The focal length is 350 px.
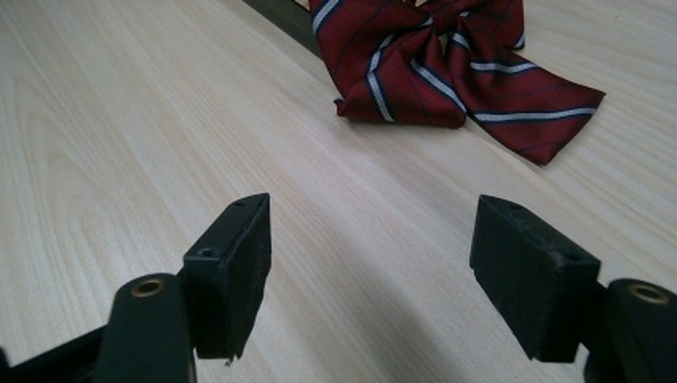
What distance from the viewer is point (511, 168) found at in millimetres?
172

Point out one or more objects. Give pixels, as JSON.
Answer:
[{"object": "striped bow tie", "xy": [455, 72]}]

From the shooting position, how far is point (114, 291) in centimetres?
15.7

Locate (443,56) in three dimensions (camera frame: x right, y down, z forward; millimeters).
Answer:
(55, -71, 183)

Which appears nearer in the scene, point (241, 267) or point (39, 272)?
point (241, 267)

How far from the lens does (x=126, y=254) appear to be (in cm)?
16.5

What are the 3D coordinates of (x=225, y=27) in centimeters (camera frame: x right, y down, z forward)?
(-7.9, -11.5, 24.2)

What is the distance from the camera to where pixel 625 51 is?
0.669 ft

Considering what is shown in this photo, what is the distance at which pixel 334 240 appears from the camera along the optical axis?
161mm

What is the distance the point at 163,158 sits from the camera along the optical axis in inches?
7.52

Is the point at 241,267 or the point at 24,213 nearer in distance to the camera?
the point at 241,267

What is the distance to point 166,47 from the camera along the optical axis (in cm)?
23.7

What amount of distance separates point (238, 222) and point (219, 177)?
10.9 centimetres

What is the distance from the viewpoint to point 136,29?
0.25m

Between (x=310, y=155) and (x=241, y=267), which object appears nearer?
(x=241, y=267)

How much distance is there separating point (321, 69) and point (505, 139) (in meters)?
0.11

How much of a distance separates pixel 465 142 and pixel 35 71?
0.934 ft

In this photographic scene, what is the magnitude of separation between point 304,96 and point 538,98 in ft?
0.42
